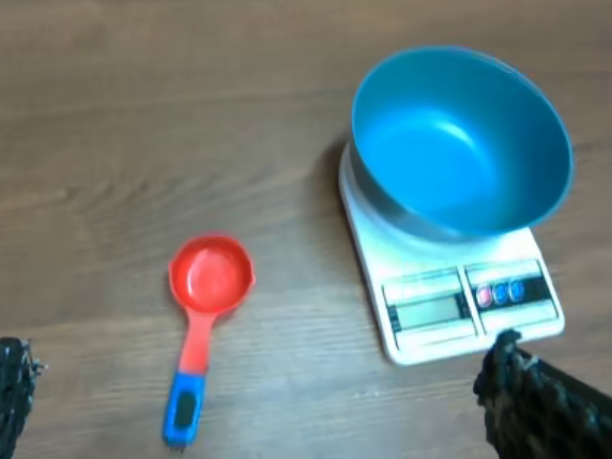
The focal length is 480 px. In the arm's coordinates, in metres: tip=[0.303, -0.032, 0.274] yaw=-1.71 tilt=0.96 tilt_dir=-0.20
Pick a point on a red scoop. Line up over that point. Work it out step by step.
Red scoop: at (211, 277)
Where the gripper would land: (229, 431)
Error right in the image ≈ -0.019 m
Error up in the image ≈ 0.113 m
Image right, in the arm's axes = (cos(yaw), sin(yaw)) = (cos(-1.71), sin(-1.71)) = (-0.139, -0.990)
Image up, in the arm's axes = (-sin(yaw), cos(yaw)) = (0.990, -0.139)
Move = error right × image right + error up × image up = -0.019 × (-0.139, -0.990) + 0.113 × (0.990, -0.139) = (0.115, 0.003) m
New position = tip + move = (0.303, -0.032) + (0.115, 0.003) = (0.418, -0.029) m
Length of the move = √(0.115² + 0.003²) = 0.115 m
Lined up before the move (within 0.02 m)? 0.115 ≥ 0.02, so no
